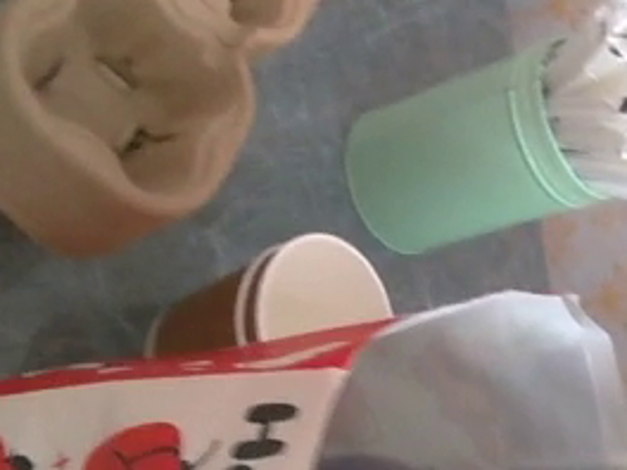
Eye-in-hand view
What's the distance to the takeout coffee at (x=274, y=300) from the camera position?
[1] 42.2 centimetres [2] 71.5 centimetres
1
What's the distance to the spot at (x=564, y=108) from the camera position?
[1] 51.4 centimetres [2] 82.1 centimetres
1
What's the distance to the spot at (x=129, y=333) from the camera position?
[1] 105.9 centimetres [2] 48.5 centimetres
2
What's the distance to the spot at (x=10, y=8) from the camera position?
[1] 10.3 centimetres [2] 35.9 centimetres [3] 19.2 centimetres
2
